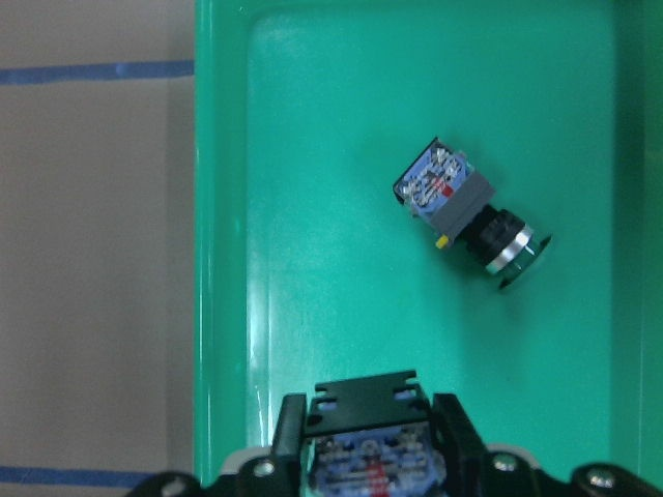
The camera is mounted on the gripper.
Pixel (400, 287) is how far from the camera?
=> That's 265 millimetres.
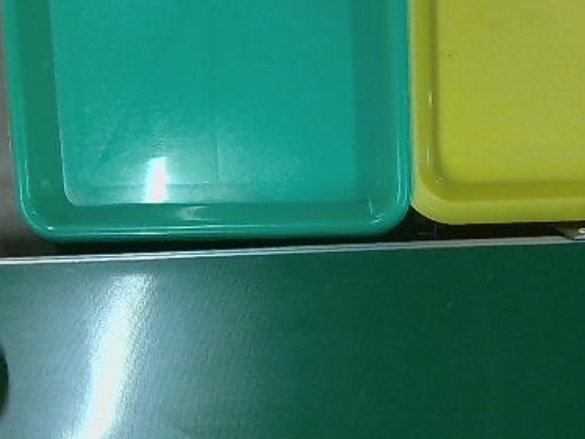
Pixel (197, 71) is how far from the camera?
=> That's 484 millimetres.
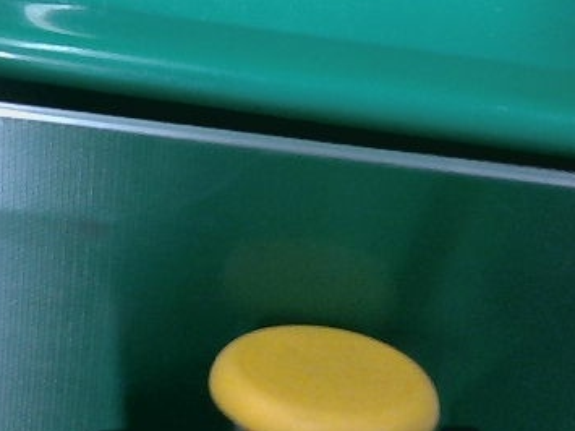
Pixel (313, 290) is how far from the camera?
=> That's 148 millimetres.
